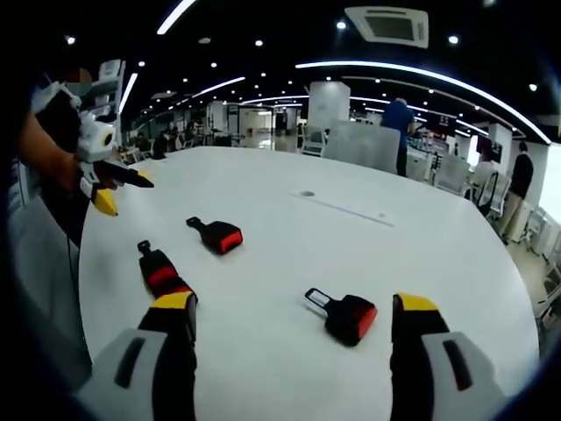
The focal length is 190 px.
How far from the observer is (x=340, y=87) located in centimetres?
404.6

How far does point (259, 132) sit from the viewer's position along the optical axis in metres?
5.689

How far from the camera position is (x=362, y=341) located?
0.157m

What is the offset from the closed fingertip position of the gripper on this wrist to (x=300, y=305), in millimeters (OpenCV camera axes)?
(12, 48, 80)

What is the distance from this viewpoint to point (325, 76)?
4.171 meters

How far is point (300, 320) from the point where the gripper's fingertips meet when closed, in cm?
8.4

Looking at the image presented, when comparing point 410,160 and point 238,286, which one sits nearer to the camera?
point 238,286

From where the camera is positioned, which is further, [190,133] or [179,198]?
[190,133]

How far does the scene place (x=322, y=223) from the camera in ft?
1.261

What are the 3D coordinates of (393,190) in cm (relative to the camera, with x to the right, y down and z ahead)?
(40.2, -9.2, 62.1)

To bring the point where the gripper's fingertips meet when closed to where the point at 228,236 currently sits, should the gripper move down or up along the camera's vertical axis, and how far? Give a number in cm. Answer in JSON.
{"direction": "up", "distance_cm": 2.8}

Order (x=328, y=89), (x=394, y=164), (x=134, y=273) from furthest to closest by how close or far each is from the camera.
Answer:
(x=328, y=89) > (x=394, y=164) > (x=134, y=273)

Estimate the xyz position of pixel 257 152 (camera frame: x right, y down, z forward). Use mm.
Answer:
(-196, -410, 1150)

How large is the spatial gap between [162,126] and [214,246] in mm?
6934

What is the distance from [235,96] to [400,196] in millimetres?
6743

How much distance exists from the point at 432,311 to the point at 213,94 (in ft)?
23.174

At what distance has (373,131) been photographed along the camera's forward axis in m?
0.917

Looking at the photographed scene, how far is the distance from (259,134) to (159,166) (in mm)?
5316

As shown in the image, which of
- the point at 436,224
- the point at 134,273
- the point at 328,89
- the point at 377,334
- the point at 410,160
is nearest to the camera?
the point at 377,334

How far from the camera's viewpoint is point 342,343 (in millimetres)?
158

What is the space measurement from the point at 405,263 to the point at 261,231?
10.72 inches

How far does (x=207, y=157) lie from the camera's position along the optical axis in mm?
1046

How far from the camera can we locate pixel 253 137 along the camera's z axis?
18.459 feet

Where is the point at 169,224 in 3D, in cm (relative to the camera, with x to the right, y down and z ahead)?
(-25.9, 2.0, 34.9)

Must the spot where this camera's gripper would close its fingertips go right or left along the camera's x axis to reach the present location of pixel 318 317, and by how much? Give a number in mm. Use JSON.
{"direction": "right", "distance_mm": 32}

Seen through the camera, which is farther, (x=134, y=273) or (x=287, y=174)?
(x=287, y=174)

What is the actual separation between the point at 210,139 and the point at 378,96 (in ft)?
17.763
